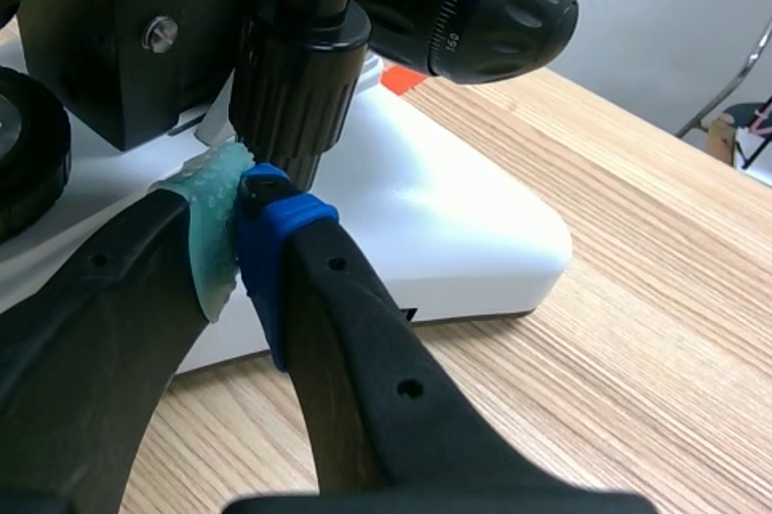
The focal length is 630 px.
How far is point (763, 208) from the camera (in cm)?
33.8
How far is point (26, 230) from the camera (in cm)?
14.9
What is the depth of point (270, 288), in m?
0.10
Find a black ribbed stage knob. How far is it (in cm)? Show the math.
Pixel: (301, 102)
Edge pixels: (250, 18), (365, 55)
Size in pixels = sqrt((365 - 250)^2 + (55 - 18)^2) = 121 px
Actual size: about 2.6 cm
Distance from the camera = focal length * actual size / size in pixels = 630 * 2.6 / 121 = 13.5 cm
